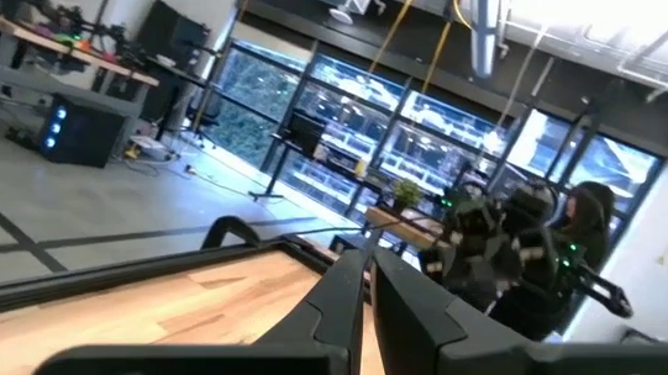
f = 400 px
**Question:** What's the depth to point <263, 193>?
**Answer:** ~4878 mm

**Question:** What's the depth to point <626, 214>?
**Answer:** ~4064 mm

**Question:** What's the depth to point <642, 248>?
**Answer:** ~3833 mm

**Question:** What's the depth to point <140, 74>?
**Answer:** ~3345 mm

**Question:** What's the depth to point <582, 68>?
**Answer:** ~4285 mm

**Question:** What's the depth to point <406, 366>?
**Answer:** ~73 mm

